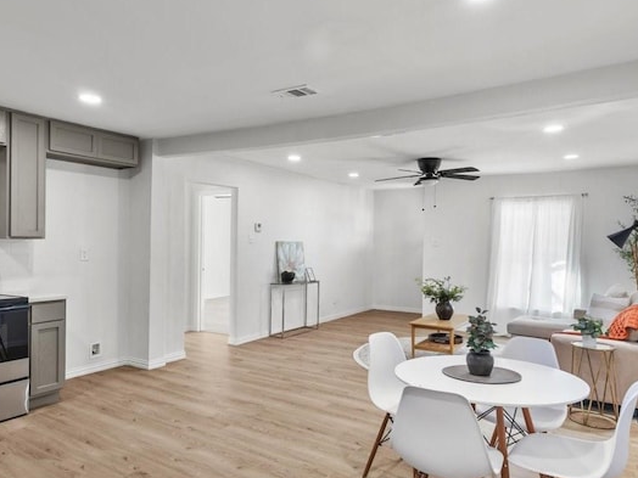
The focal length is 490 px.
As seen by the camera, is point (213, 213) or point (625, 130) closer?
point (625, 130)

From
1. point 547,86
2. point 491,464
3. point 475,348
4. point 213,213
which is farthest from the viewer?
point 213,213

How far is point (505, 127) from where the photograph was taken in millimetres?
4700

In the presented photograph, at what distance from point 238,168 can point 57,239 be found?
8.23 feet

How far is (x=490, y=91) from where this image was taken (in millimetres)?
3458

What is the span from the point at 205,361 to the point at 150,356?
658 millimetres

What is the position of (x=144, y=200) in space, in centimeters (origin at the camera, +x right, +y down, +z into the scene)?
(-193, -43, 540)

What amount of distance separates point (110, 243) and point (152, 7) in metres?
3.63

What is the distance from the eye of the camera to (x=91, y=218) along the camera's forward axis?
17.0 ft

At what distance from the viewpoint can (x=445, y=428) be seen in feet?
6.87

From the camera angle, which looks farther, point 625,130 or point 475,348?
point 625,130

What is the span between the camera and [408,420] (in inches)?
85.7

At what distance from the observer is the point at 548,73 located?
3157 millimetres

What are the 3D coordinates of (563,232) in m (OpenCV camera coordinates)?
(3.63, -0.09, 7.44)

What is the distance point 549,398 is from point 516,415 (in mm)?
940

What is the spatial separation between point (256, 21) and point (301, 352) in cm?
467

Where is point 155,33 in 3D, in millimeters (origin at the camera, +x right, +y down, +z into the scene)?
(-863, -1083, 2571)

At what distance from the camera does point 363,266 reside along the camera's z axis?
9981 millimetres

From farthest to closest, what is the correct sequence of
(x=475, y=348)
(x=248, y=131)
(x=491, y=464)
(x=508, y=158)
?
(x=508, y=158), (x=248, y=131), (x=475, y=348), (x=491, y=464)

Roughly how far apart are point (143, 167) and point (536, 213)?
5.77 meters

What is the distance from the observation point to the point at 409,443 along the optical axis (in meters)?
2.20

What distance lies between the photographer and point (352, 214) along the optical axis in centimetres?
954
